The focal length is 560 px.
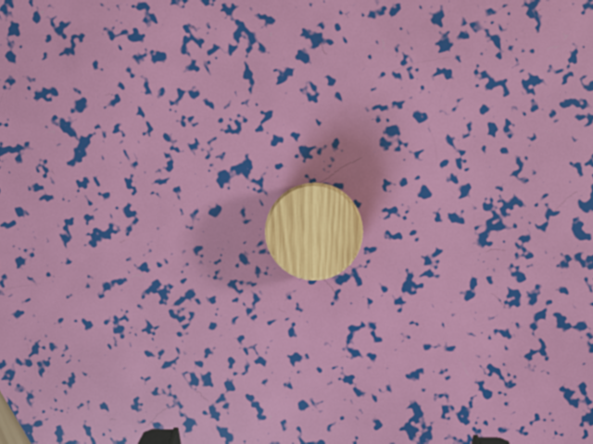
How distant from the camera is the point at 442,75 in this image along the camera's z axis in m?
0.231

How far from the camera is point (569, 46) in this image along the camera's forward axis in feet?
0.743

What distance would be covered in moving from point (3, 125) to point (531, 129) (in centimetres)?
22.3

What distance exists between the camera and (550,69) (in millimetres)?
228

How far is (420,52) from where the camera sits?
231 mm

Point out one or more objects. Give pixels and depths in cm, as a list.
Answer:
- cylinder [313, 231]: 21.9 cm

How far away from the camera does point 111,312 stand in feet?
0.819

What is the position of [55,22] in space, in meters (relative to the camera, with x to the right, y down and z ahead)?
(-0.102, -0.084, 0.242)

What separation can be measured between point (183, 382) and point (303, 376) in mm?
53

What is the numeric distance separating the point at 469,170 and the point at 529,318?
68 mm

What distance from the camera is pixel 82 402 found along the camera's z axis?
9.99 inches

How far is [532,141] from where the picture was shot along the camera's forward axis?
0.230 metres

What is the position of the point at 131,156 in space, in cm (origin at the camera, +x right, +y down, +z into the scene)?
(-7.0, -2.8, 24.4)

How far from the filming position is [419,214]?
23.6cm

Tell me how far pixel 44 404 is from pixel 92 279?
61 mm
